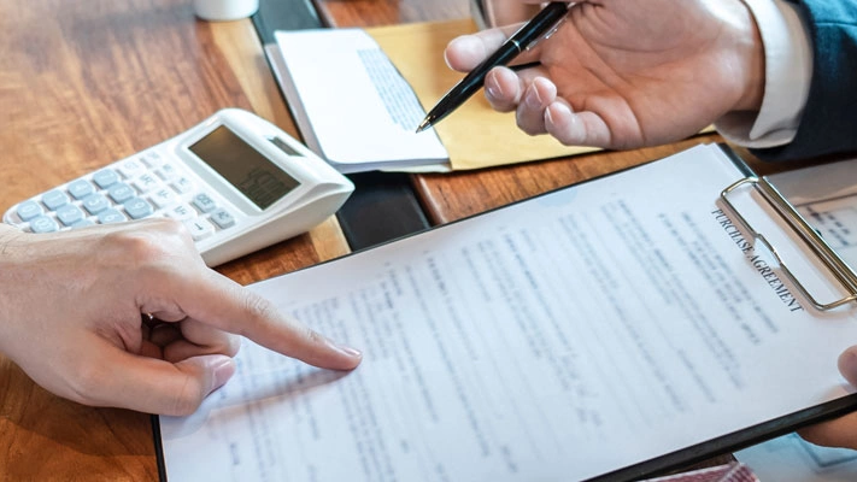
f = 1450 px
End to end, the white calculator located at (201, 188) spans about 0.17 m.
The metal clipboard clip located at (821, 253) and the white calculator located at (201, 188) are 0.32 m apart.
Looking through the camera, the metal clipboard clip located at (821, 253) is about 0.66 m away.
